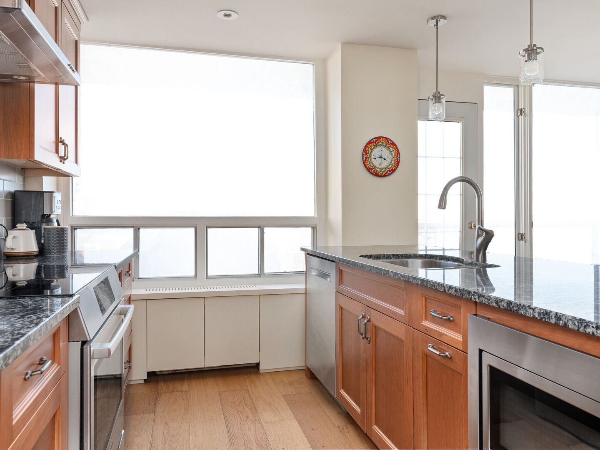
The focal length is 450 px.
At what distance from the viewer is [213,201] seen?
340 centimetres

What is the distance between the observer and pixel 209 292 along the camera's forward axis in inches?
123

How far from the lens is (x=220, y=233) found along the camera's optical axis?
343 centimetres

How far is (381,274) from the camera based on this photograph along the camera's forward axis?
1923mm

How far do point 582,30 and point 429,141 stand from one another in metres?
1.27

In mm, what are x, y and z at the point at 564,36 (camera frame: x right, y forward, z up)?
(1884, 3217, 1341)

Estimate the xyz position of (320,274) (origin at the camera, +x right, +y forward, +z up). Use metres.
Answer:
(0.13, 2.77, -0.30)

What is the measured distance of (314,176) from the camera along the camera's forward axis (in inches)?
142

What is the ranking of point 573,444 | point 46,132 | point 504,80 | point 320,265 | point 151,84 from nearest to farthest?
point 573,444 < point 46,132 < point 320,265 < point 151,84 < point 504,80

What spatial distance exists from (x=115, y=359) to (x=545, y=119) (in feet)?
13.4

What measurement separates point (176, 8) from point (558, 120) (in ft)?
11.3

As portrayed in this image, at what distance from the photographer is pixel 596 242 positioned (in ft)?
14.0

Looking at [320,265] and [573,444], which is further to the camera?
[320,265]

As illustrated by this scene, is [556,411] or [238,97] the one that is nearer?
[556,411]

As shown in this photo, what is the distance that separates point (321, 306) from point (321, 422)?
667 millimetres

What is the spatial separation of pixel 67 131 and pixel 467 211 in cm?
309

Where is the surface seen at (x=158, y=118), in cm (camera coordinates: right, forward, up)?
(-103, 330, 78)

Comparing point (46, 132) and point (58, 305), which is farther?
point (46, 132)

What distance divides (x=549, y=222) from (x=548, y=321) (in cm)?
356

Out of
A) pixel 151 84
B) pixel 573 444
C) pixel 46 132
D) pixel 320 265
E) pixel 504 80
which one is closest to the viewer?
pixel 573 444

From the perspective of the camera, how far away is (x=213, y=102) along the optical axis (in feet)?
11.2

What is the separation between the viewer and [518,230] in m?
4.06

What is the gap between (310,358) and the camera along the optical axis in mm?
3060
